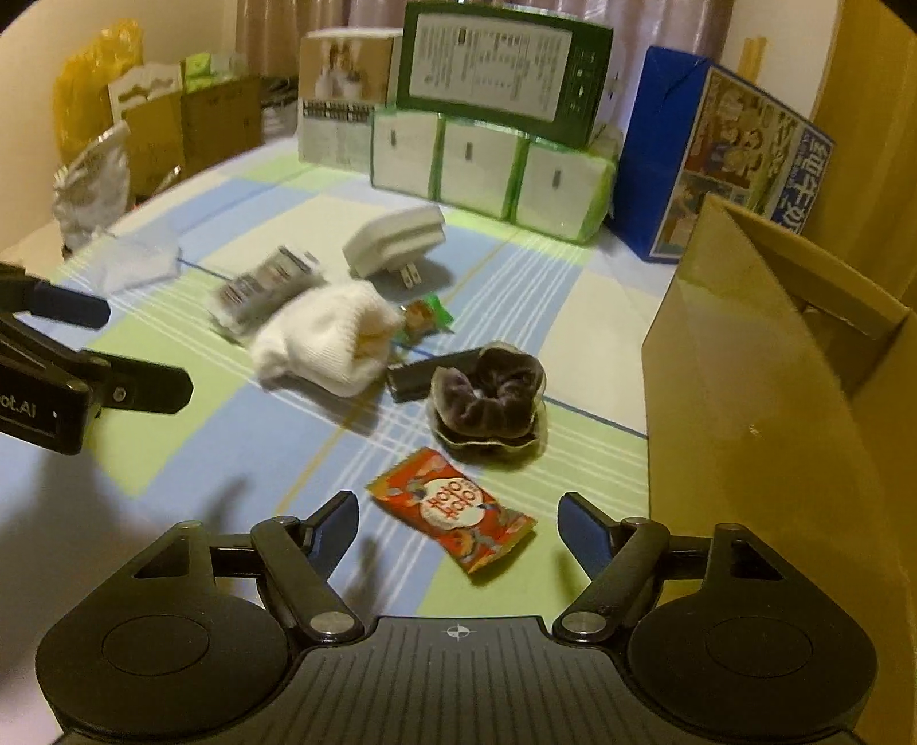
Input: 4.9 cm wide hole, the red snack packet at (453, 525) pass or not
(yes/no)
Output: yes
Input: How far apart are the red snack packet at (453, 525) and the dark velvet scrunchie at (488, 396) in real space, point to point? A rough figure will do.
Output: 7 cm
Input: Which has the larger distance to the camera, the open brown cardboard box at (768, 402) or the dark velvet scrunchie at (488, 396)?
Output: the dark velvet scrunchie
Input: distance from camera to the red snack packet at (453, 525)? A rough figure will do.
Output: 17 cm
